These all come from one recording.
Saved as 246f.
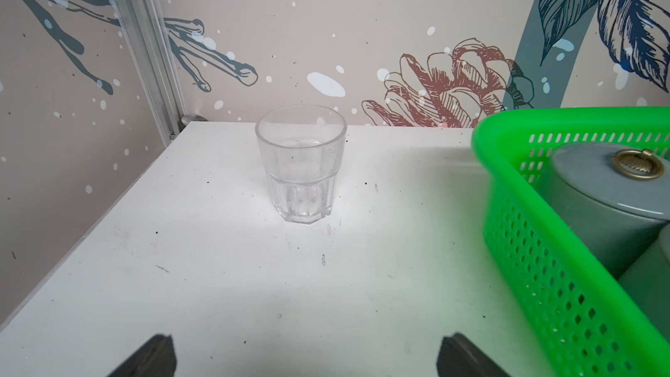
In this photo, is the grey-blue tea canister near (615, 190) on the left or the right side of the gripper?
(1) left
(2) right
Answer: (2) right
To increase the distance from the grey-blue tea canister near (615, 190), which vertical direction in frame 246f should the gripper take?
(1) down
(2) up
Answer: (1) down
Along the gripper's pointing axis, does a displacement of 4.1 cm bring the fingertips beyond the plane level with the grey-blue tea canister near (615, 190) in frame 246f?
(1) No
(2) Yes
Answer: (1) No
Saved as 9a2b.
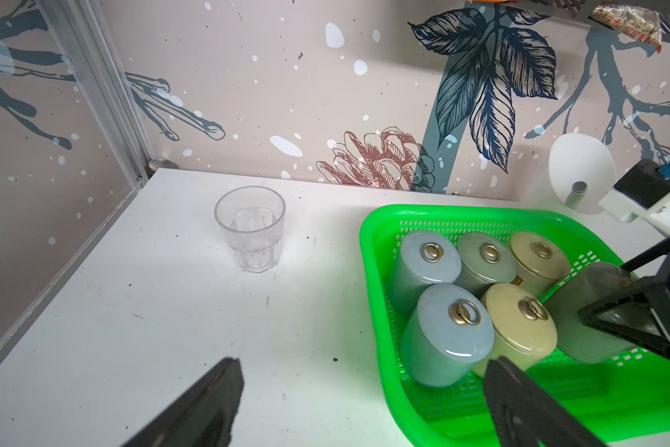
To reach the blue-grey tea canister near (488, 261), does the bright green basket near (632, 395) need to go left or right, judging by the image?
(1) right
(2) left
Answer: (2) left
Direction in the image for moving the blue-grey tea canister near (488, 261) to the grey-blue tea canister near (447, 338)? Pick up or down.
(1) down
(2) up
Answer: (1) down
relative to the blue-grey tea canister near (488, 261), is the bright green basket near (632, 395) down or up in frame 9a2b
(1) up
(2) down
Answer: (2) down
